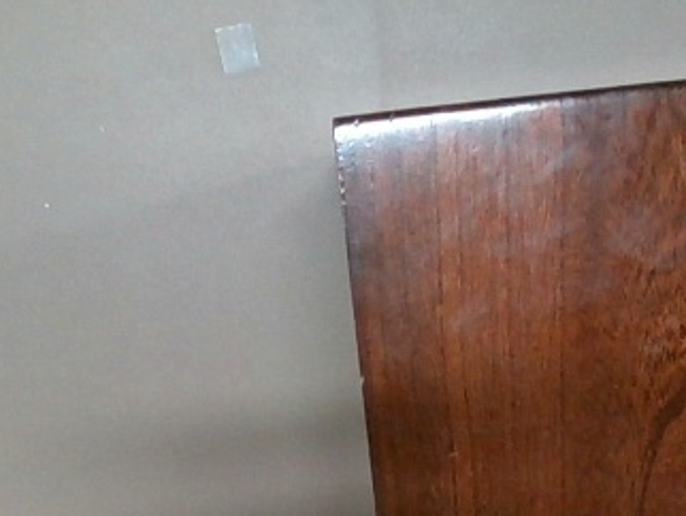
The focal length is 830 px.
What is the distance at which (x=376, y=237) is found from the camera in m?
0.358

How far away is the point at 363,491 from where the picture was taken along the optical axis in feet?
1.899

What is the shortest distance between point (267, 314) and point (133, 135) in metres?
0.151

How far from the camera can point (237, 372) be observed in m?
0.576

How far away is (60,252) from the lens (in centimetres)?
57.2

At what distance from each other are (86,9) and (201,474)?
326 mm

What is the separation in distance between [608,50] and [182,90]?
11.18 inches

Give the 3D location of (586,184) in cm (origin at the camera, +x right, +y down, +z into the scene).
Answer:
(10.4, -3.1, 35.7)

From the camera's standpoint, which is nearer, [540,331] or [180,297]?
[540,331]

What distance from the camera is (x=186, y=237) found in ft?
1.873

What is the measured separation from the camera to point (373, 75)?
1.852 ft

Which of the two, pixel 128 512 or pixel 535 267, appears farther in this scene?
pixel 128 512

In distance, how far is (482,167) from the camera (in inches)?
14.05

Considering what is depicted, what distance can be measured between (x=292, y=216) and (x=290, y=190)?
0.68 inches

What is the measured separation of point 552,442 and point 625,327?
0.060 metres

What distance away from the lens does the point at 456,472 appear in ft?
1.190

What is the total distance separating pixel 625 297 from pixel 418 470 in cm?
11.8

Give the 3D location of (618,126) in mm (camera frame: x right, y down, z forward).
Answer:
(116, -55, 356)

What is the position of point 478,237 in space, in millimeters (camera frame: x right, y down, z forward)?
(58, -8, 358)

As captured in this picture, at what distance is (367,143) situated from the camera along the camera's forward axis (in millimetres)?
357

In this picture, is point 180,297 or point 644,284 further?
point 180,297
